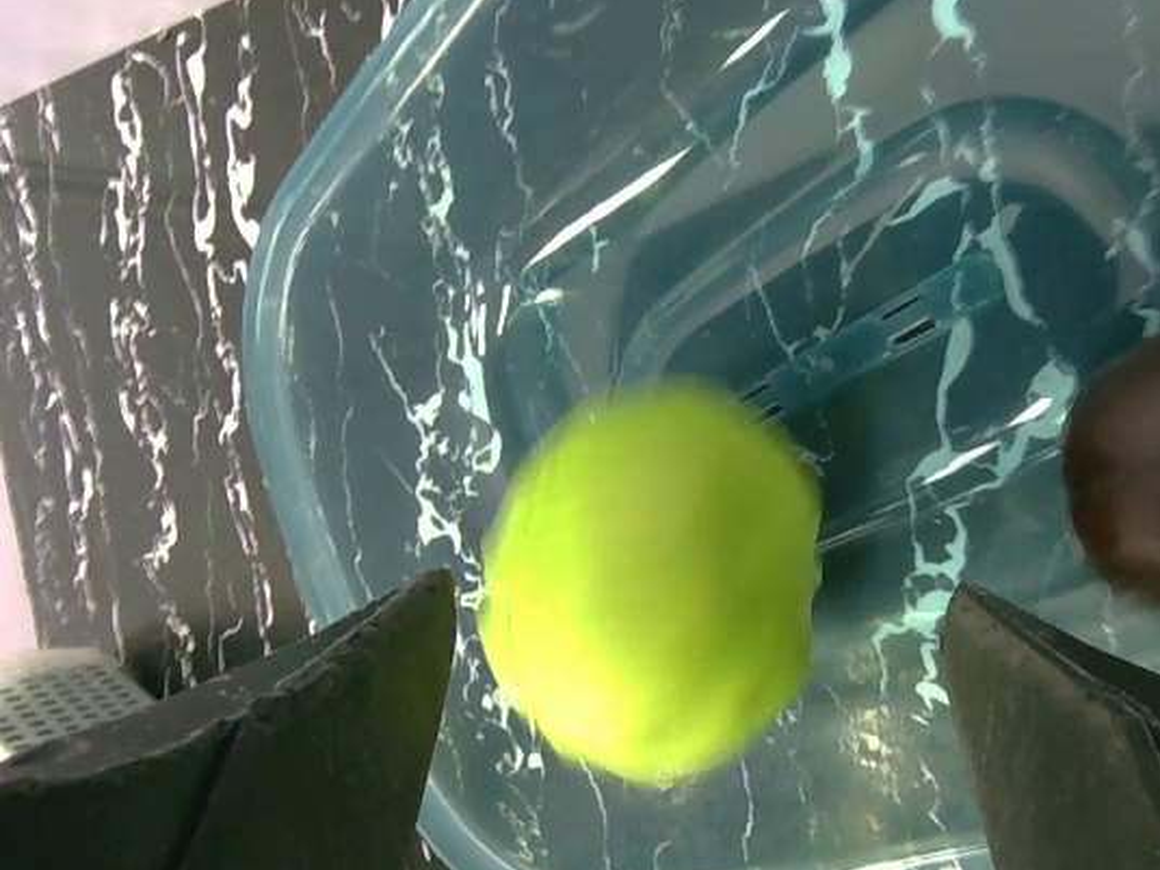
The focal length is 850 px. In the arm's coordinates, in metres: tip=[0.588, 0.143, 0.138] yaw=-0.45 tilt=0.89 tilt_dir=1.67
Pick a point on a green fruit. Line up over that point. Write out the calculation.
Green fruit: at (652, 563)
Where the gripper would land: (921, 499)
Error right in the image ~ -0.028 m
Error up in the image ~ -0.004 m
Image right, in the arm's axes = (cos(yaw), sin(yaw)) = (cos(-0.45), sin(-0.45)) = (0.900, -0.435)
Image up, in the arm's axes = (-sin(yaw), cos(yaw)) = (0.435, 0.900)
Move = error right * image right + error up * image up = -0.028 * (0.900, -0.435) + (-0.004) * (0.435, 0.900) = (-0.027, 0.009) m
Goal = tip + move = (0.588, 0.143) + (-0.027, 0.009) = (0.561, 0.152) m
Length of the move = sqrt((-0.027)**2 + 0.009**2) = 0.028 m
Lined up already (within 0.02 m)? 0.028 >= 0.02, so no
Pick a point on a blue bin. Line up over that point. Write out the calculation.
Blue bin: at (546, 211)
Where the gripper would land: (921, 499)
Error right in the image ~ -0.140 m
Error up in the image ~ 0.096 m
Image right, in the arm's axes = (cos(yaw), sin(yaw)) = (cos(-0.45), sin(-0.45)) = (0.900, -0.435)
Image up, in the arm's axes = (-sin(yaw), cos(yaw)) = (0.435, 0.900)
Move = error right * image right + error up * image up = -0.140 * (0.900, -0.435) + 0.096 * (0.435, 0.900) = (-0.084, 0.147) m
Goal = tip + move = (0.588, 0.143) + (-0.084, 0.147) = (0.504, 0.290) m
Length of the move = sqrt((-0.084)**2 + 0.147**2) = 0.169 m
Lined up already (within 0.02 m)? 0.169 >= 0.02, so no
